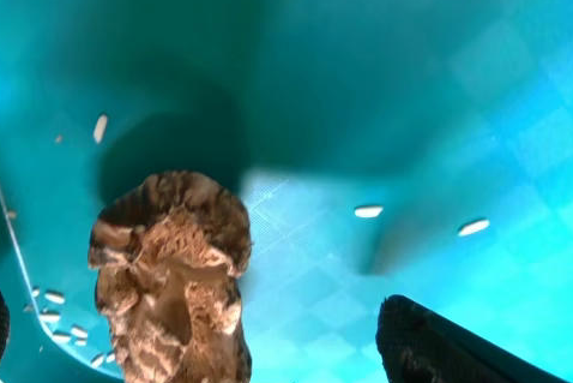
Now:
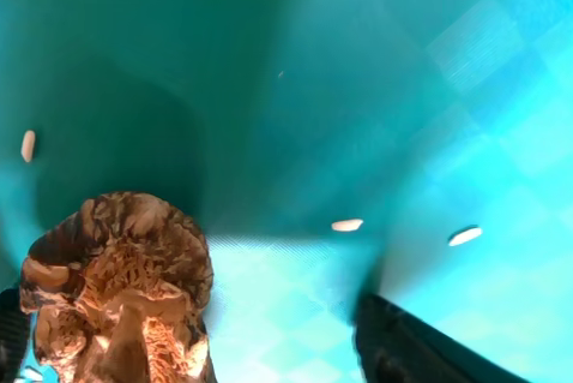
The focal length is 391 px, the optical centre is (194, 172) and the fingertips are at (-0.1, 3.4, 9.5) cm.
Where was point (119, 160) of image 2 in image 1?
[175, 139]
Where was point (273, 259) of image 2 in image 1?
[299, 213]
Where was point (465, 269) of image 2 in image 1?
[471, 256]
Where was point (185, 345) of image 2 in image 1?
[223, 305]
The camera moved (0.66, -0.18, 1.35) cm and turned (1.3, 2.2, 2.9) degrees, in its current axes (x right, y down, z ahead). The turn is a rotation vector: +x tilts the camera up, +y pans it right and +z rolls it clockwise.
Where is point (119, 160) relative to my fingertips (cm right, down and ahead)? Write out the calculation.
In image 1: (175, 139)
Lens distortion: small
Corrected for the turn = (175, 139) rotated by (-1.3, -2.2, -2.9) degrees = (159, 149)
Shift in x = 159 − 119 = 40 px
Pixels from centre = 159 − 194 = -35 px
Depth = (focal length × move right − pixels from centre × move ahead) ÷ shift = (391 × 0.66 − (-35) × 1.35) ÷ 40 = (258.06 − (-47.25)) ÷ 40 = 305.31 ÷ 40 = 7.6 cm
Right of the camera = (x − centre x) × depth ÷ focal length = (119 − 194) × 7.6 ÷ 391 = -1.5 cm
Down from the camera = (y − centre y) × depth ÷ focal length = (160 − 172) × 7.6 ÷ 391 = -0.2 cm
Offset = (right, down, depth) − fingertips = (-1.5, -0.2, 7.6) − (-0.1, 3.4, 9.5) = (-1.4, -3.6, -1.9) cm
Between the fingers? no
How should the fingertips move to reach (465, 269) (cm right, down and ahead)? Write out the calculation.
In image 1: (471, 256)
Lens distortion: small
Corrected for the turn = (471, 256) rotated by (-1.3, -2.2, -2.9) degrees = (454, 250)
Shift in y = 250 − 269 = -19 px
Pixels from centre = 250 − 172 = 78 px
Depth = (focal length × move down − pixels from centre × move ahead) ÷ shift = (391 × (-0.18) − 78 × 1.35) ÷ (-19) = (-70.38 − 105.3) ÷ (-19) = -175.68 ÷ (-19) = 9.2 cm
Right of the camera = (x − centre x) × depth ÷ focal length = (465 − 194) × 9.2 ÷ 391 = 6.4 cm
Down from the camera = (y − centre y) × depth ÷ focal length = (269 − 172) × 9.2 ÷ 391 = 2.3 cm
Offset = (right, down, depth) − fingertips = (6.4, 2.3, 9.2) − (-0.1, 3.4, 9.5) = (6.5, -1.1, -0.3) cm
Between the fingers? no
